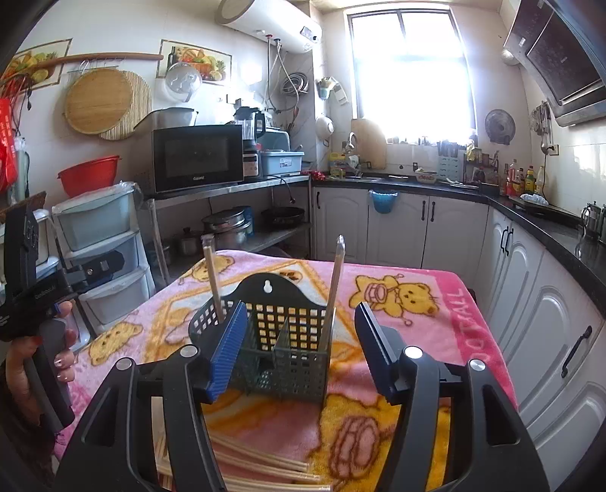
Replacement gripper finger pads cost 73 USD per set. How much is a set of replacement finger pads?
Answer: 73 USD per set
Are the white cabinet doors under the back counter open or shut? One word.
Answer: Shut
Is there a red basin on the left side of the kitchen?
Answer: Yes, a red basin sits on top of the plastic drawers on the left.
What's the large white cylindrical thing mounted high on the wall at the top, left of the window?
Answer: It looks like a wall-mounted water heater.
If I drew a straight line from the microwave @ <197, 157> to the spot at <445, 186>, how long would it be? (Unit: mm) Format: JSON
Answer: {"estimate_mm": 1507}
